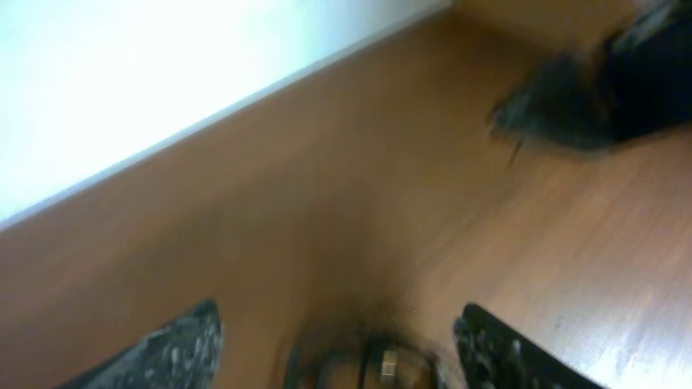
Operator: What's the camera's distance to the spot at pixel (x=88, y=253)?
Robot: 0.422 m.
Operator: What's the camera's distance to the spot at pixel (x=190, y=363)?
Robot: 0.075 m.
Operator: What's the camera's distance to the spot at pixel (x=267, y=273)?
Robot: 0.408 m.
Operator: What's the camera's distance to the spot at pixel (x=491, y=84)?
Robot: 0.636 m.
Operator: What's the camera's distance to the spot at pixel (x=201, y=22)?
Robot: 0.470 m.
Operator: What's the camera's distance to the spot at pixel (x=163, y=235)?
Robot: 0.439 m.
